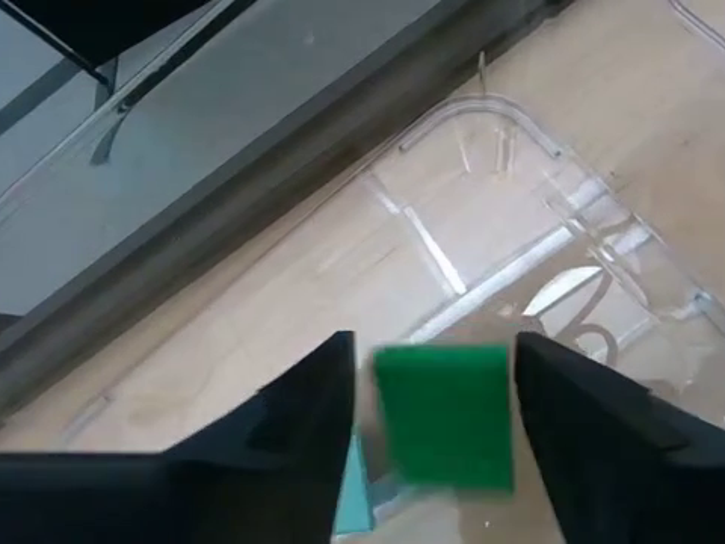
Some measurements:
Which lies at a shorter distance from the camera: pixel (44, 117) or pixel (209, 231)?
Pixel (209, 231).
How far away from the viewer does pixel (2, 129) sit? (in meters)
Maybe 1.446 m.
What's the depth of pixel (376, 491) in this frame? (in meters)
0.159 m or so.
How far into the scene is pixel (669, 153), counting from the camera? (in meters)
Roughly 0.153 m.
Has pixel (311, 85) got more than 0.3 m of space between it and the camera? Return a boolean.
False
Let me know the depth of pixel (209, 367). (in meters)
Looks like 0.184 m.
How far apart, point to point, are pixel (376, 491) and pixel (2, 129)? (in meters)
roughly 1.717 m
